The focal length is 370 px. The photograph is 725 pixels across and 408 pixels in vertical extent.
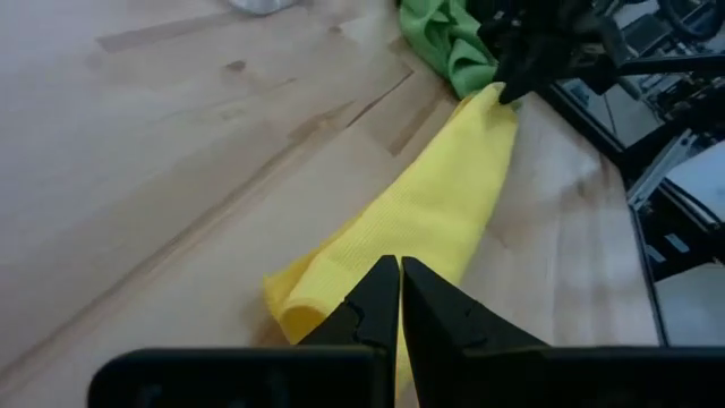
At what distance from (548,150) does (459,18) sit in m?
0.205

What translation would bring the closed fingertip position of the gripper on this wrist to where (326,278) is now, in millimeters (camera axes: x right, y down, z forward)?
(-27, 12, 54)

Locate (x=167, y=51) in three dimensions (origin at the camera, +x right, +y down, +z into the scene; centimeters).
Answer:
(-12.1, -9.5, 22.1)

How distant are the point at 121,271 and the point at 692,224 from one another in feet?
2.647

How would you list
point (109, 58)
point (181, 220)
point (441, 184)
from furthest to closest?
point (441, 184) > point (109, 58) > point (181, 220)

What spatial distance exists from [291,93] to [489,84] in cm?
24.4

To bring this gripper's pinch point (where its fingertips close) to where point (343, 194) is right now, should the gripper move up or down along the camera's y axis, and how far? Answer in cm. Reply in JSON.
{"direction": "up", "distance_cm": 2.8}

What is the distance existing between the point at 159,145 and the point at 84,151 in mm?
31

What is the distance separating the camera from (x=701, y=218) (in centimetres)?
63.8

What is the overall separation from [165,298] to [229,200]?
0.059 meters

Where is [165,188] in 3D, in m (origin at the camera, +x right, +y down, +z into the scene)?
(-0.095, -0.009, 0.174)

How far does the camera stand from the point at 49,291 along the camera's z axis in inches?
5.11

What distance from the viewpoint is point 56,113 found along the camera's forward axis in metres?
0.165

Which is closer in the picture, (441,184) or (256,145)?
(256,145)

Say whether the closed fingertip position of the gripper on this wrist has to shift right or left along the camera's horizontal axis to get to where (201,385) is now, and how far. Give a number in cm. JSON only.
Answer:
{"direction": "left", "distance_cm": 2.6}

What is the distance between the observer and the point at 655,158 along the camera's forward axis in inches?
22.91

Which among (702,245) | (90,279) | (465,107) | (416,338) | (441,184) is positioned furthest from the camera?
(702,245)

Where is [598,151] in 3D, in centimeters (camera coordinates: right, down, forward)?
(39.4, -9.5, 61.4)

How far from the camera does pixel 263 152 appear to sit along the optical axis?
8.60 inches

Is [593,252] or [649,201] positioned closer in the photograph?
[593,252]

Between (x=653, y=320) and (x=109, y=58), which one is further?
(x=653, y=320)

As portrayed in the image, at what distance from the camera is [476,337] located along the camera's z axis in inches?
2.39

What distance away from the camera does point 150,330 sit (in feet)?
0.457

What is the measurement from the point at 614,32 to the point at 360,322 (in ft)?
1.318

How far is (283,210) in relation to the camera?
0.204m

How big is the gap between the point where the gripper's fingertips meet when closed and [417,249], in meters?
0.099

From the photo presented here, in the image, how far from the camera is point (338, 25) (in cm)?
36.1
